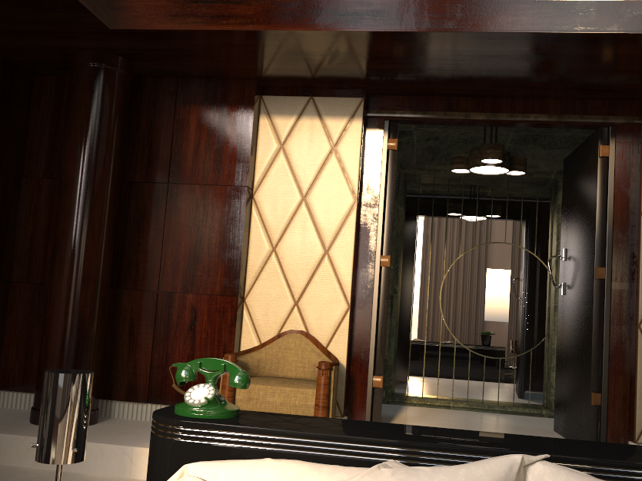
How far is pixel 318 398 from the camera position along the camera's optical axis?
316cm

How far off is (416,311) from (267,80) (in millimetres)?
2482

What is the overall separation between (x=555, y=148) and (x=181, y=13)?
311 cm

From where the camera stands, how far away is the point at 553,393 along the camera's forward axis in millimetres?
5081

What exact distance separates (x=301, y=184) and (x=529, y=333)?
2.56 metres

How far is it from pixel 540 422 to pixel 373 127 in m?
2.41

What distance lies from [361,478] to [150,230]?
2.89 m

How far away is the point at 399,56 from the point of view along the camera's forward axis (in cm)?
335

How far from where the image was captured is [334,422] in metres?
1.60

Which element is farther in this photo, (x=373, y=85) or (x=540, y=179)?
(x=540, y=179)

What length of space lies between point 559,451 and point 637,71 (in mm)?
2508

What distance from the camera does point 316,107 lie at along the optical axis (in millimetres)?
3880

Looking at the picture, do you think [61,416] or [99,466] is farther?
[99,466]

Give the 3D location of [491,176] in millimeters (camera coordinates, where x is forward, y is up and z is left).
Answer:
(5378, 510, -1356)

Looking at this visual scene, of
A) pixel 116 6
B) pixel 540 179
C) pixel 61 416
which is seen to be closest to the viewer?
pixel 61 416

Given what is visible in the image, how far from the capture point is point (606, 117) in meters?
3.70

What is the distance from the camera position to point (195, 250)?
3.79 m

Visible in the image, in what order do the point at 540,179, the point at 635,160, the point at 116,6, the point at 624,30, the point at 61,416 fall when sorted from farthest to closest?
the point at 540,179 > the point at 635,160 > the point at 116,6 > the point at 624,30 > the point at 61,416

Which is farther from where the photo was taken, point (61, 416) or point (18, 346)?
point (18, 346)

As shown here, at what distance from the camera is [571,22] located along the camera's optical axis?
116 inches

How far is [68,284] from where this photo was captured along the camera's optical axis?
3.48 metres

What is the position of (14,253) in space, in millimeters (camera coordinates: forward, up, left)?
(3969, -78, 1754)

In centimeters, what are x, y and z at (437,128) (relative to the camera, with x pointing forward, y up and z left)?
(487, 80, -84)
